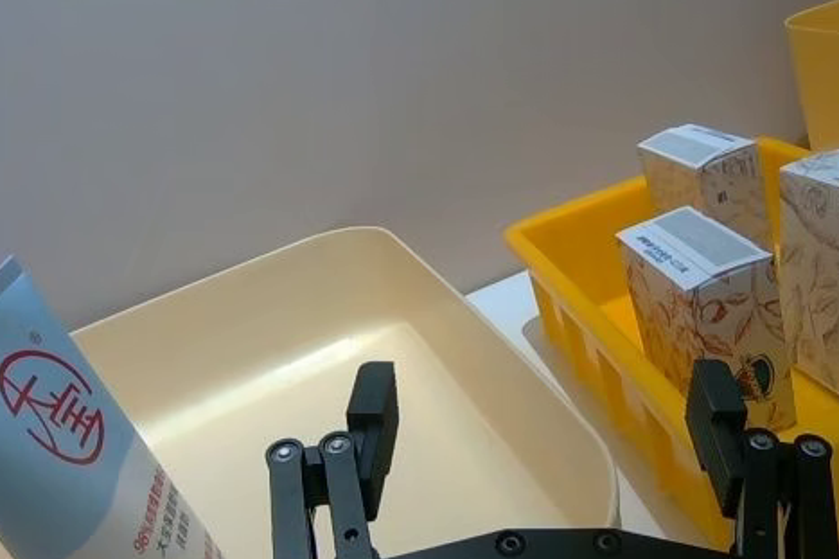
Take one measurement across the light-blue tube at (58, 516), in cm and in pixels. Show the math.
True span ≈ 5.3 cm
Endpoints: (8, 551), (151, 452)
Apparent span = √((151 − 8)² + (551 − 452)²) = 174 px
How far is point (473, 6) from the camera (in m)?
0.45
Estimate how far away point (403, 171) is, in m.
0.47
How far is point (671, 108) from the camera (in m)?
0.53
